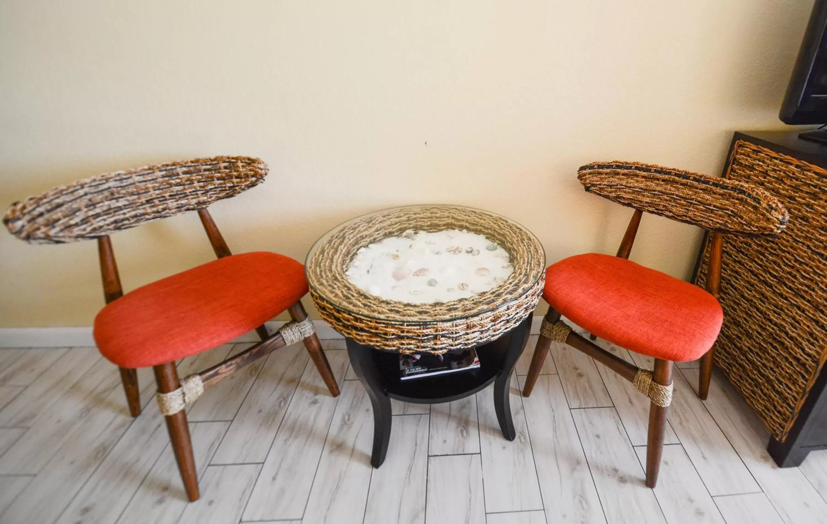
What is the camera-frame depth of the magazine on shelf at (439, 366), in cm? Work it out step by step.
Edges: (399, 368), (479, 360)
Real size across the line of sight ≈ 24.1 cm
Size in the image = √((479 − 399)² + (368 − 360)²) = 80 px
Focal length ≈ 440 px
Distance = focal length × real size / size in the image = 440 × 24.1 / 80 = 132.6 cm
